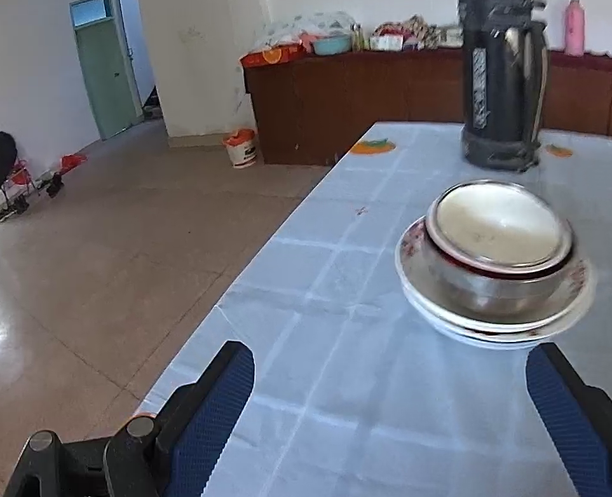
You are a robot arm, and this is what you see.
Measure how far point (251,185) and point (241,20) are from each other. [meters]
1.42
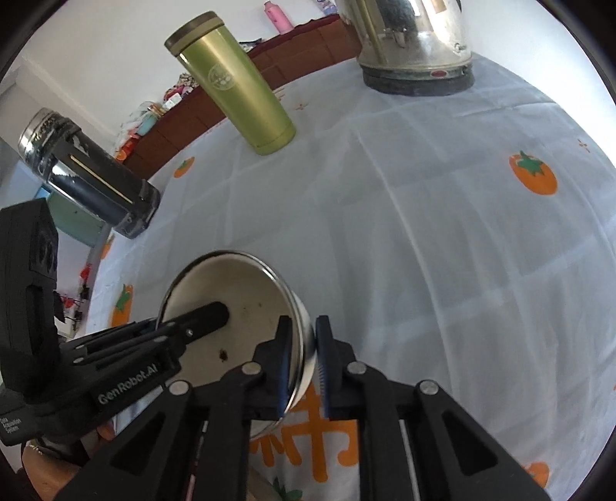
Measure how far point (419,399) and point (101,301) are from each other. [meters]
0.56
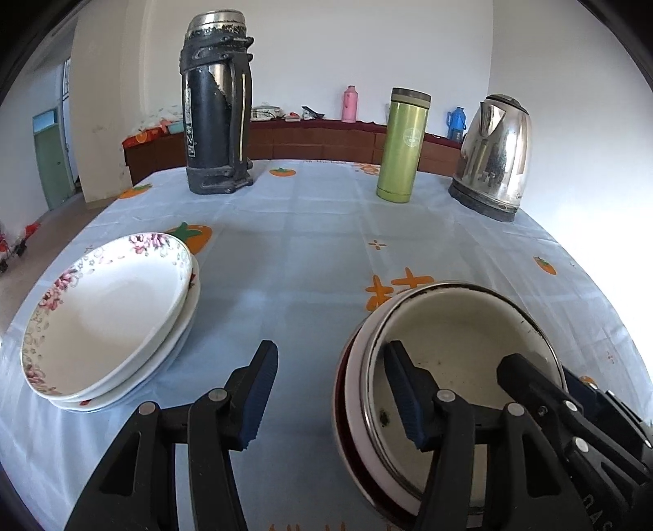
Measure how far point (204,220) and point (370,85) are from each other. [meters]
2.33
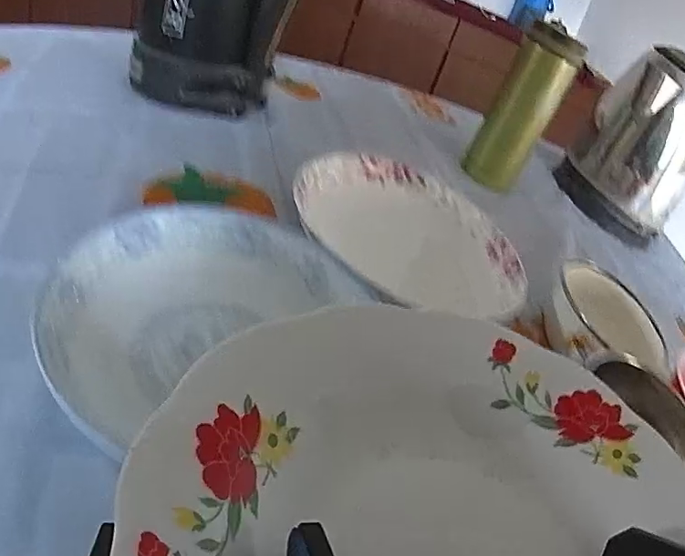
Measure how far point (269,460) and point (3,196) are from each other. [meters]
0.29
